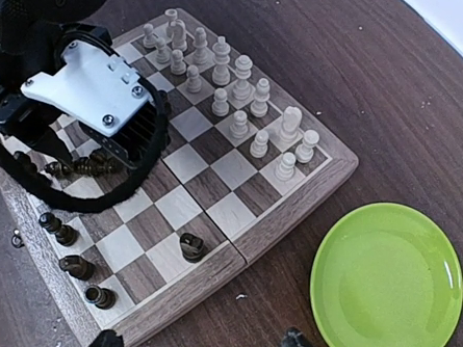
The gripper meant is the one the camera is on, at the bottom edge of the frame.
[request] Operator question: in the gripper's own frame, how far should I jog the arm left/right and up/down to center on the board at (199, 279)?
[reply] 0.1 in to the right, then 4.0 in down
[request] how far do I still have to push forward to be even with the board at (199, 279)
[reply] 5.3 in
